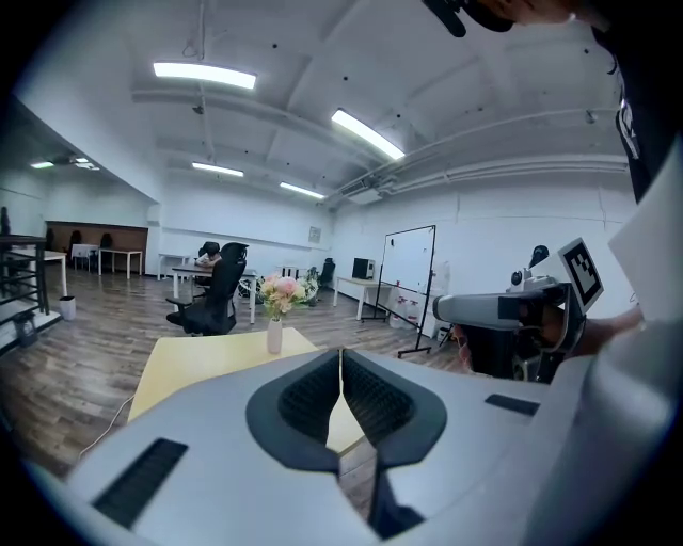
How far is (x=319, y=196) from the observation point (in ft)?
15.25

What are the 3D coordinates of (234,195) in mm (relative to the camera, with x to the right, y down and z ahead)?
(-3265, -2284, 4159)

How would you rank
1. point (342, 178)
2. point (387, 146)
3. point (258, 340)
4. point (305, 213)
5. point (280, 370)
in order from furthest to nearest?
point (305, 213), point (342, 178), point (387, 146), point (258, 340), point (280, 370)

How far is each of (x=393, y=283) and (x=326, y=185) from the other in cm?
380.6

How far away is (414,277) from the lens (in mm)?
2331

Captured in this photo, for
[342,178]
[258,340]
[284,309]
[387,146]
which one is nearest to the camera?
[284,309]

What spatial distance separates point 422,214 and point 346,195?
7.313ft

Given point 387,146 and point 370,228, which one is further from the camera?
point 370,228

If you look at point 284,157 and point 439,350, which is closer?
point 439,350

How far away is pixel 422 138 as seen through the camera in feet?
7.66

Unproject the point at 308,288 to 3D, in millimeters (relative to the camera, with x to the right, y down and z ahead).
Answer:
(-110, 60, 535)

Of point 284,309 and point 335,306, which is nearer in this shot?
point 284,309

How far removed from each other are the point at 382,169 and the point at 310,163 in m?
1.84

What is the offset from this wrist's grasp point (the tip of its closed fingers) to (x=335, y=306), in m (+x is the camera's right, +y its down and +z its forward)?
(-0.164, 0.867, 3.972)

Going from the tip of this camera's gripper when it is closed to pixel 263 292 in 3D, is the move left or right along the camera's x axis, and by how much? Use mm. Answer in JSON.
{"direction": "left", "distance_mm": 269}

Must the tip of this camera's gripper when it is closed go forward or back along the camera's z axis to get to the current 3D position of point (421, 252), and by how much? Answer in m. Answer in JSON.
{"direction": "forward", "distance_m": 2.174}

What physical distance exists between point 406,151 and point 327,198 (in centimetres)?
354.3

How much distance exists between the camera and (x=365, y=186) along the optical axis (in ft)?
12.71

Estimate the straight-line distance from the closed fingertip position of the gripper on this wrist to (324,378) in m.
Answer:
0.03

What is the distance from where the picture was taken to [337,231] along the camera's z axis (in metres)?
6.24

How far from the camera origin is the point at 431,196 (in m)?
3.32

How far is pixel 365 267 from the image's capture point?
4.07 m

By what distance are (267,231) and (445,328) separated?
17.874 ft

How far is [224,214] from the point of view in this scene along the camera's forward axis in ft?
13.36

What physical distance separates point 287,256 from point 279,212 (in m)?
1.52

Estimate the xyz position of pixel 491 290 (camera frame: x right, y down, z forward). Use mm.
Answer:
(2554, 343, 2186)

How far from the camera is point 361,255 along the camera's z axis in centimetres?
499.1
